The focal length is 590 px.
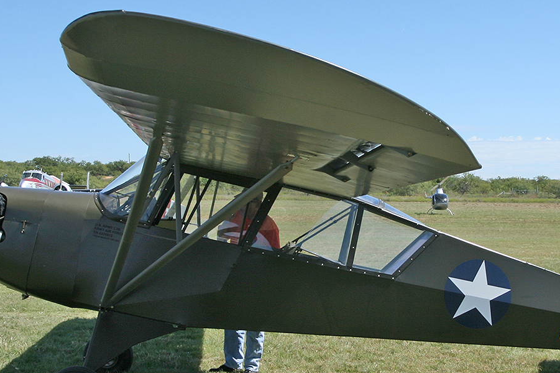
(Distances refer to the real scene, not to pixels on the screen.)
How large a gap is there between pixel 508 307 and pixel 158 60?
3952 mm

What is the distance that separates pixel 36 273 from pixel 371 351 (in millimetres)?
3774

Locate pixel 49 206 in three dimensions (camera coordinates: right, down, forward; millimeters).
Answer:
(-1940, 181, 5230)

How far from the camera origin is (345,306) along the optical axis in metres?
5.07

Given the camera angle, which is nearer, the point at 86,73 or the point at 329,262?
the point at 86,73

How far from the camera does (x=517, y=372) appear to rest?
19.2 feet

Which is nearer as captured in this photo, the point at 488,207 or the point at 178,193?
the point at 178,193

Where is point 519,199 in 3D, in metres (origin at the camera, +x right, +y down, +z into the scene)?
(25.40, 1.31, 59.77)

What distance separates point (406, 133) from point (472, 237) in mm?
22781

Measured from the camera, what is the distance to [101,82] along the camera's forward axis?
9.43 feet

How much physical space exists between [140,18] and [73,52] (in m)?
0.43

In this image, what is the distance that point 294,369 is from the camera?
6022 mm

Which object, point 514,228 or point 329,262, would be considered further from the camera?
point 514,228

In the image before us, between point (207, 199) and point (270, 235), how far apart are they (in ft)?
2.08

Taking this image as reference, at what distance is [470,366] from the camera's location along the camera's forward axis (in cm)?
611

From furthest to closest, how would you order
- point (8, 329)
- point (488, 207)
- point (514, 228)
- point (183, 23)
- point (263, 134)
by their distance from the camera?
point (488, 207), point (514, 228), point (8, 329), point (263, 134), point (183, 23)

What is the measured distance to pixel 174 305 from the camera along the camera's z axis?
16.2 ft

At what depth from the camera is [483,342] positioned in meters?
5.17

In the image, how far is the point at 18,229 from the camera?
5.13m

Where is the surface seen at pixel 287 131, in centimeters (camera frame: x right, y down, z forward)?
(5, -34, 367)

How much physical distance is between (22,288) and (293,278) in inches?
89.5

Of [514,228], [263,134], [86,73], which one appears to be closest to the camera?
[86,73]

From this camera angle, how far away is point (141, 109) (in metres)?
3.60
